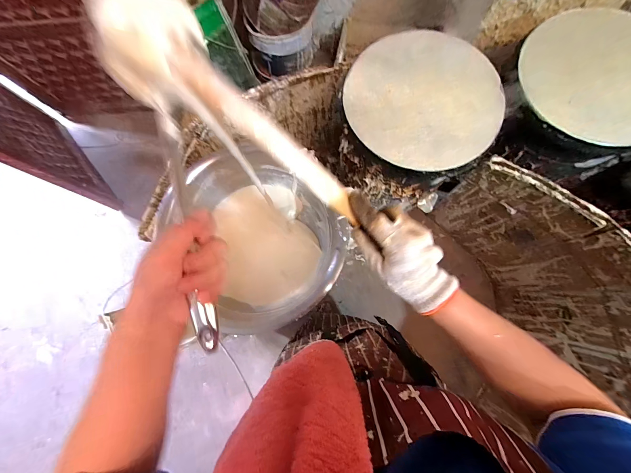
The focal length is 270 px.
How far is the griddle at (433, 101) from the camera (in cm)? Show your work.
Edge pixels: (342, 101), (506, 102)
True span ≈ 40.7 cm
Span in pixels = √((506 - 342)² + (102 - 101)²) = 164 px
Depth = focal length × true span / span in pixels = 270 × 40.7 / 164 = 67.0 cm
